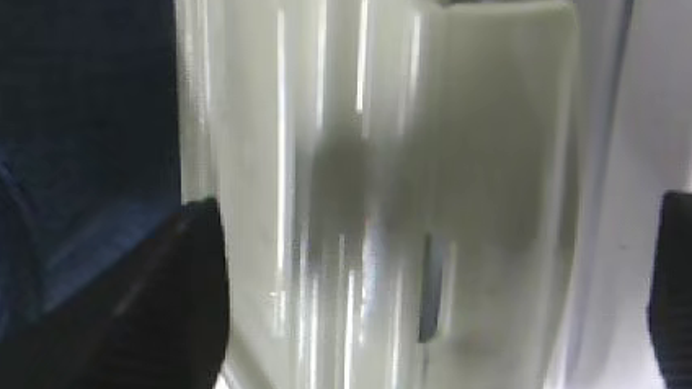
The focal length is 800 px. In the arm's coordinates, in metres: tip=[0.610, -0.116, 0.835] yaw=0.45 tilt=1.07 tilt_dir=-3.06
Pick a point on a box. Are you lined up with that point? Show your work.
Box: at (361, 125)
Going straight down, the gripper lands at: (438, 246)
Gap right in the picture ≈ -0.001 m
Gap up in the picture ≈ 0.021 m
Picture right, in the arm's axes = (cos(yaw), sin(yaw)) = (cos(0.45), sin(0.45)) = (0.900, 0.435)
Picture up, in the arm's axes = (-sin(yaw), cos(yaw)) = (-0.435, 0.900)
Move = gap right * picture right + gap up * picture up = -0.001 * (0.900, 0.435) + 0.021 * (-0.435, 0.900) = (-0.010, 0.018) m
Goal = tip + move = (0.610, -0.116) + (-0.010, 0.018) = (0.600, -0.098) m
Distance to move = sqrt((-0.010)^2 + 0.018^2) = 0.021 m
Lined up (within 0.02 m)? 0.021 >= 0.02, so no
